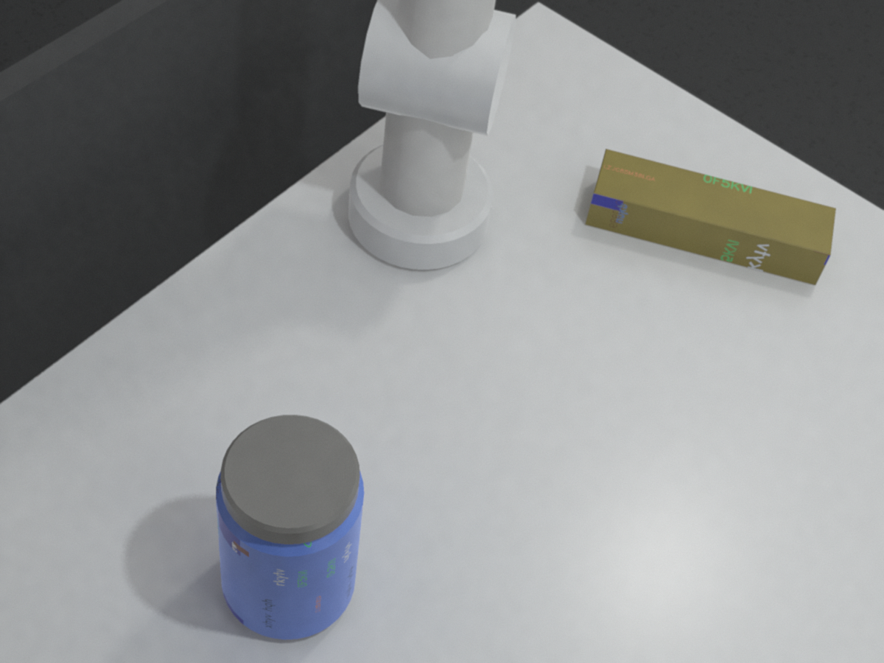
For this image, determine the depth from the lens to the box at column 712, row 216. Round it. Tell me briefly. Roughly 95 centimeters.
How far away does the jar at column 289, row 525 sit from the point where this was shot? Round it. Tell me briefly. Somewhere near 67 centimeters.
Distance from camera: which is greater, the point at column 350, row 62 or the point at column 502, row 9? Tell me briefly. The point at column 502, row 9, by depth.
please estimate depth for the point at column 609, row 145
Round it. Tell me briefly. I'd say 103 centimeters.
